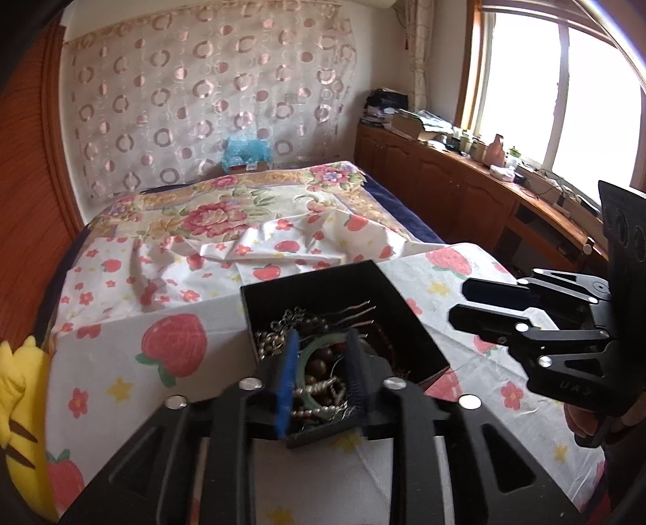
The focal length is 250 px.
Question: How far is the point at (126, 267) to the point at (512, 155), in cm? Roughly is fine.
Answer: 200 centimeters

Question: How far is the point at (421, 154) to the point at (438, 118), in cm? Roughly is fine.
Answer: 38 centimeters

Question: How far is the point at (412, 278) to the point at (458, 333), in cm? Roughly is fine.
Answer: 10 centimeters

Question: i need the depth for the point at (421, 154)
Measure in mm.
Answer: 1413 millimeters

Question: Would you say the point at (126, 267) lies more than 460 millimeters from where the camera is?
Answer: yep

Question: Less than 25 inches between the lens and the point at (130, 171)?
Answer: nope

